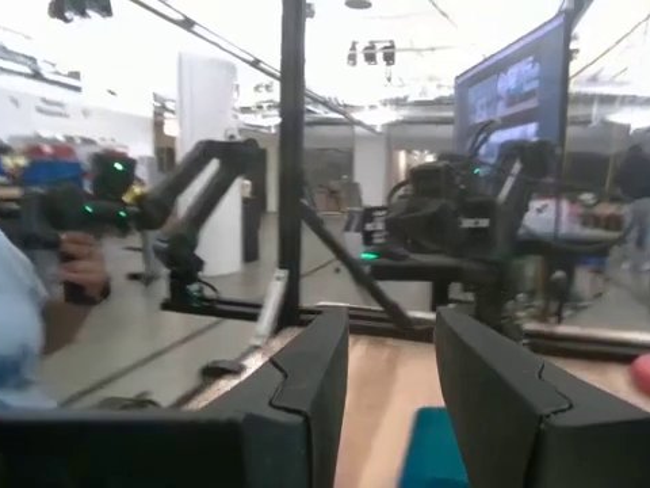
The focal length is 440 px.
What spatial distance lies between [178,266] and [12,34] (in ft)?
16.074

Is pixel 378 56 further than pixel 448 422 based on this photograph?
Yes

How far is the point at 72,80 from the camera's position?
4732 millimetres

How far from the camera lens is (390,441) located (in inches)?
18.55

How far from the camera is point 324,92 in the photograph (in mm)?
4941

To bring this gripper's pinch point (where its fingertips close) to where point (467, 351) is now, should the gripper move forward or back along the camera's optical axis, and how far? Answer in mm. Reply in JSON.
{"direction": "back", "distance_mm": 26}

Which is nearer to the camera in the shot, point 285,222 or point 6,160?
point 285,222

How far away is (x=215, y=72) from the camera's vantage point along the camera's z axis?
4378 millimetres

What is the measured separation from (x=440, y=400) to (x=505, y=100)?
0.904 metres

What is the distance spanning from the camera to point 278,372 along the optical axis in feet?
0.233

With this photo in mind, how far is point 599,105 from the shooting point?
4.297 m

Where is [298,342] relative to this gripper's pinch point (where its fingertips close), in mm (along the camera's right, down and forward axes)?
(-22, -1, -25)

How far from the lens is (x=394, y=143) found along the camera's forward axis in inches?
192.71

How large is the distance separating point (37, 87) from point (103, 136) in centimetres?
71.8

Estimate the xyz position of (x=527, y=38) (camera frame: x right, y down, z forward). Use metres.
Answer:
(0.506, -0.511, 1.065)

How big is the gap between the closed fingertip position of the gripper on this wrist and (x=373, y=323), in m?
0.716

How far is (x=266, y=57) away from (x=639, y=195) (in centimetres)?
421.2

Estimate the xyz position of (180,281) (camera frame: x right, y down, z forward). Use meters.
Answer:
(-0.292, 0.076, 0.918)

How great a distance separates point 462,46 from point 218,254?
11.034ft

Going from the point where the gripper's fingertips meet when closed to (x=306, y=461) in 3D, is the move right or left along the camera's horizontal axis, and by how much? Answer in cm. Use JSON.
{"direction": "left", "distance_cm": 2.0}

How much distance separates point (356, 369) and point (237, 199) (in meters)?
4.248

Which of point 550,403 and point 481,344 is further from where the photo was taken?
point 481,344

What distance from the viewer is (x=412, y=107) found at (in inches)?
188.65

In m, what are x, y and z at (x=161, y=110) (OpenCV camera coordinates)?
(-1.814, -1.493, 5.050)

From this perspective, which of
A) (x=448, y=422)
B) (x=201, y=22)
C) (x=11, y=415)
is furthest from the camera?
(x=201, y=22)

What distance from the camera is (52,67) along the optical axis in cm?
461.4

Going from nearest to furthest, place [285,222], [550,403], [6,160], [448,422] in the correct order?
[550,403]
[448,422]
[285,222]
[6,160]
